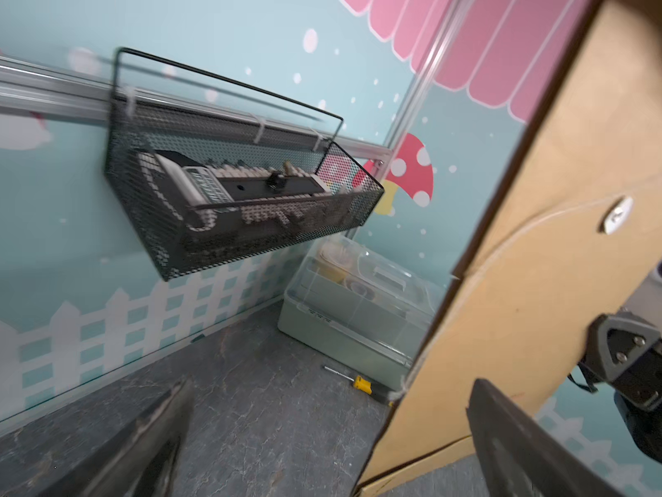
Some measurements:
pixel (188, 190) depth (from camera) ... 28.1 centimetres
pixel (461, 51) depth from viewpoint ... 67.5 centimetres
measured depth of pixel (358, 233) ... 92.3 centimetres
